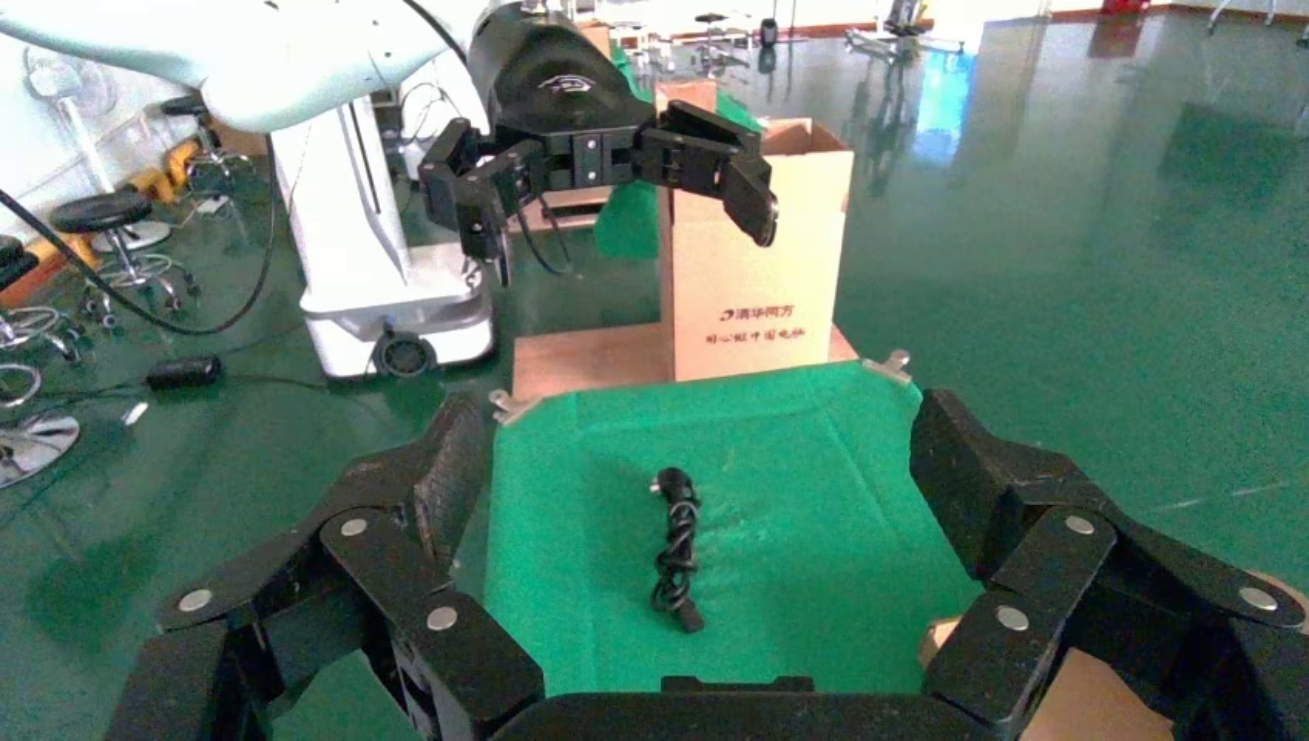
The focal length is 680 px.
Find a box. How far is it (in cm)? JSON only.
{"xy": [747, 300], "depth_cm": 160.7}
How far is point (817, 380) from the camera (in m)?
0.981
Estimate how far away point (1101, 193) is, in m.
3.156
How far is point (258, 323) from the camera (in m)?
2.723
